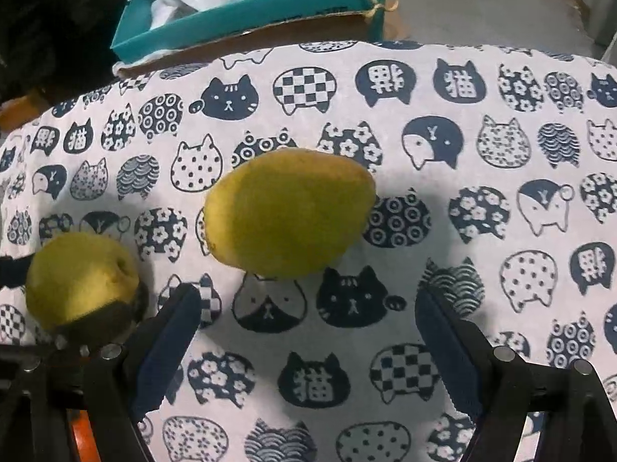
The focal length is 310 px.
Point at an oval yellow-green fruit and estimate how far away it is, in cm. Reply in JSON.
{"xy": [289, 217], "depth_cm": 12.4}
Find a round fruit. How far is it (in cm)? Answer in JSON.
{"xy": [80, 280], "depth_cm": 12.7}
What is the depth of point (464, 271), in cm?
15.6
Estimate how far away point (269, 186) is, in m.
0.126
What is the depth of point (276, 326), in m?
0.161
